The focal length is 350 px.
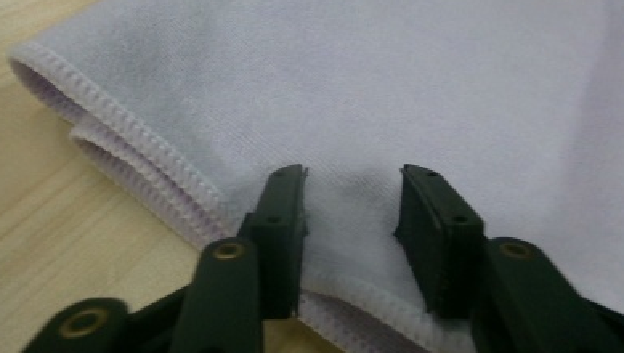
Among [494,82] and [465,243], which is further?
[494,82]

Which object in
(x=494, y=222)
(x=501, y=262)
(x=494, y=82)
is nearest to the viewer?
(x=501, y=262)

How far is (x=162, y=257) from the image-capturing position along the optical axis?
106mm

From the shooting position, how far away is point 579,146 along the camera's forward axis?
147 mm

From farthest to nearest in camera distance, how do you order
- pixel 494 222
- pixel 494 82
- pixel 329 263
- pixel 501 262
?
pixel 494 82 → pixel 494 222 → pixel 329 263 → pixel 501 262

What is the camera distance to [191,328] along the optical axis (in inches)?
2.03

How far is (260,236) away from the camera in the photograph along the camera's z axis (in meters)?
0.069

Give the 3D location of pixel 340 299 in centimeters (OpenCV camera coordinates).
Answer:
(0.7, 2.9, 8.1)

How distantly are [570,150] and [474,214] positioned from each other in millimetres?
107

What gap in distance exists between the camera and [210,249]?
0.067 m

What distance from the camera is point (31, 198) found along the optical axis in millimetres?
105

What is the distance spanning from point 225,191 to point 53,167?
0.064 metres

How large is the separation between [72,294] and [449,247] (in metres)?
0.099

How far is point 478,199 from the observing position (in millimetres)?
114

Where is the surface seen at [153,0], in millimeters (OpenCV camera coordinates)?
(-45, -49, 98)

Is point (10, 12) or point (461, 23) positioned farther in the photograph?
point (461, 23)

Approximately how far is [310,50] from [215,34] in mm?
33

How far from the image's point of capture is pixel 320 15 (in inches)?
5.23

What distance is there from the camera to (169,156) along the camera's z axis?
8.3cm

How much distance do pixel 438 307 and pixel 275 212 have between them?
4.0cm

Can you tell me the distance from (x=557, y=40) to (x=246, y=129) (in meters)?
0.181

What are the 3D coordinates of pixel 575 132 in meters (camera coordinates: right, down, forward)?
(0.118, -0.020, 0.152)

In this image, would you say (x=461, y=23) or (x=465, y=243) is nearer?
(x=465, y=243)
